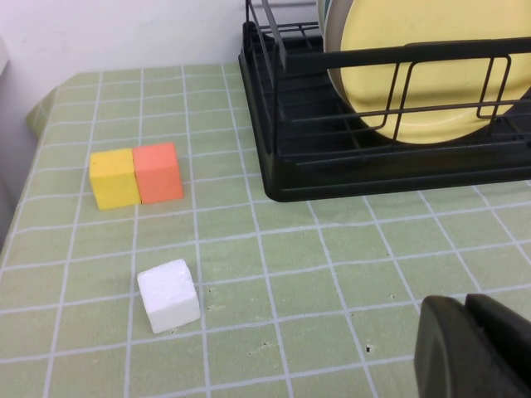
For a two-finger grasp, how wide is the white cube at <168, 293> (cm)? 3.5
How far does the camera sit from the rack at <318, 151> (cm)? 49.1
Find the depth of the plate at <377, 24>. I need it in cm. 45.1
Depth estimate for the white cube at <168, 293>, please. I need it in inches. 13.8
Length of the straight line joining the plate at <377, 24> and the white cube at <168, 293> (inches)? 11.7
